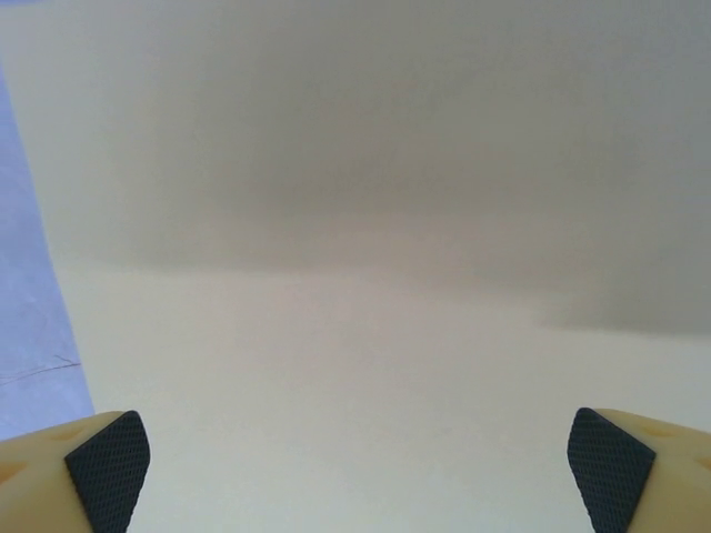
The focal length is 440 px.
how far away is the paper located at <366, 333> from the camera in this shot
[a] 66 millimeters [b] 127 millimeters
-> [b]
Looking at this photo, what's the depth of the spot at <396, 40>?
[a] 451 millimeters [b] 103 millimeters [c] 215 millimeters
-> [b]
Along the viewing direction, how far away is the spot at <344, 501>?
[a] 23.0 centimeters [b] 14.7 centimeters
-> [b]
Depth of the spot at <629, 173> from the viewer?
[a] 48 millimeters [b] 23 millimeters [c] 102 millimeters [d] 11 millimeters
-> [c]
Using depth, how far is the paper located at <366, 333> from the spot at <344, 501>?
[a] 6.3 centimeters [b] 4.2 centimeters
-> [a]
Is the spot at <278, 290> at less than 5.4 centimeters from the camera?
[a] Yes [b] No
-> [b]
